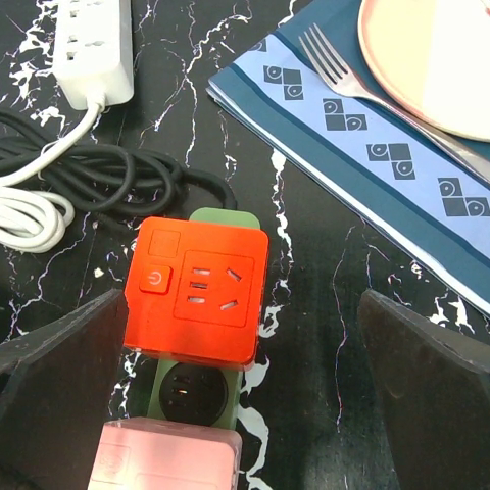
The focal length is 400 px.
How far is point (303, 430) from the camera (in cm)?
23.2
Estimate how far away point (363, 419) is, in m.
0.233
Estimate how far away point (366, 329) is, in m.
0.140
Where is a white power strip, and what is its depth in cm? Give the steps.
Location: (92, 55)
Opposite edges: (53, 55), (132, 55)
Size in pixels = 132 - 53 = 79 px
True size: about 5.5 cm
Depth = focal length * true size / size in pixels = 400 * 5.5 / 79 = 27.8 cm
